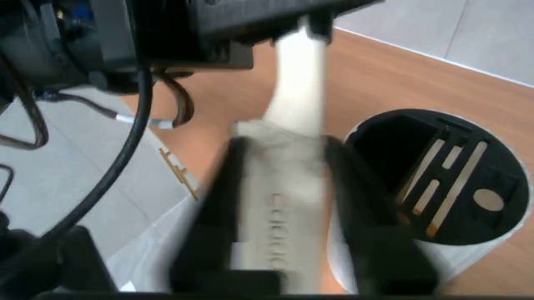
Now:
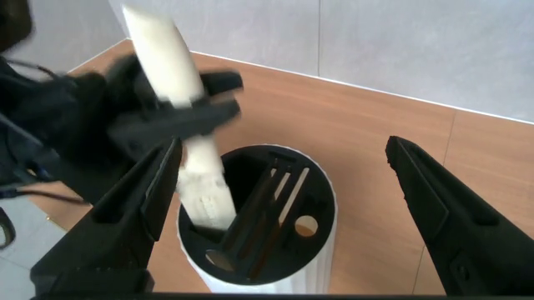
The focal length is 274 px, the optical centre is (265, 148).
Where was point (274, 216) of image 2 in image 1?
[447, 184]
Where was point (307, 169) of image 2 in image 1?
[484, 144]
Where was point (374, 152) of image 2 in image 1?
[514, 149]
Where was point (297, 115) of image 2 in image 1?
[416, 96]
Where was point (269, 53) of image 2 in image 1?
[389, 28]
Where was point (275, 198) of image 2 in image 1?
[446, 169]
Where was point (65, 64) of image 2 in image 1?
hidden
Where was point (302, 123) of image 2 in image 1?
[422, 106]
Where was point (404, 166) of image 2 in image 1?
on the gripper
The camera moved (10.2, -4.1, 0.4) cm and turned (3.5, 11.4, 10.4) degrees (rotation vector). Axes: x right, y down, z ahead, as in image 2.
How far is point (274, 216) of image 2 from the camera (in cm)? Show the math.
Match in image 1: (447, 184)
Lens distortion: small
Without the rotation = (447, 184) rotated by (-3.5, -11.4, -10.4) degrees = (382, 171)
Disparity in x = 382 - 274 = 108 px
Pixels from centre = 382 - 265 = 117 px
Depth = (focal length * move right - pixels from centre * move ahead) / disparity = (274 * 10.2 - 117 * 0.4) / 108 = (2794.8 - 46.8) / 108 = 2748 / 108 = 25.4 cm
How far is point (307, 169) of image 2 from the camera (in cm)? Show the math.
Match in image 1: (484, 144)
Lens distortion: small
Without the rotation = (484, 144) rotated by (-3.5, -11.4, -10.4) degrees = (404, 130)
Disparity in x = 404 - 307 = 97 px
Pixels from centre = 404 - 265 = 139 px
Depth = (focal length * move right - pixels from centre * move ahead) / disparity = (274 * 10.2 - 139 * 0.4) / 97 = (2794.8 - 55.6) / 97 = 2739.2 / 97 = 28.2 cm
